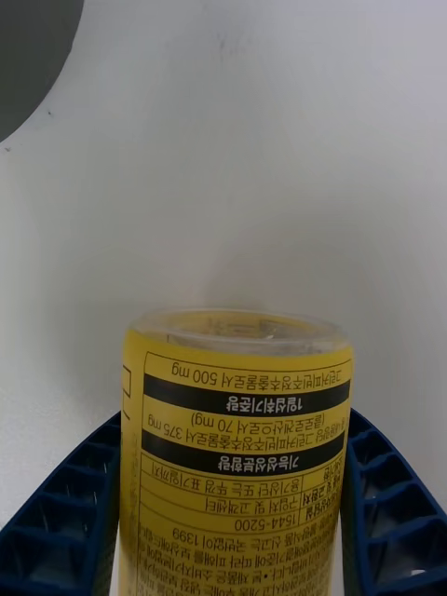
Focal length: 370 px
What's the camera's distance to the gray bin at pixel [28, 56]?
About 11.6 centimeters.
What's the camera's distance to the surface at [413, 53]?
About 12.0 centimeters.
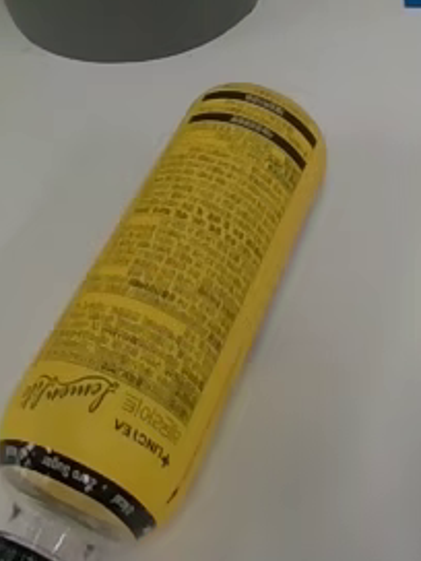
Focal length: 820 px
What's the camera's distance to the bottle at pixel [157, 328]?
About 26.0 centimeters.
What's the camera's distance to the surface at [79, 401]?
About 24.7 centimeters.
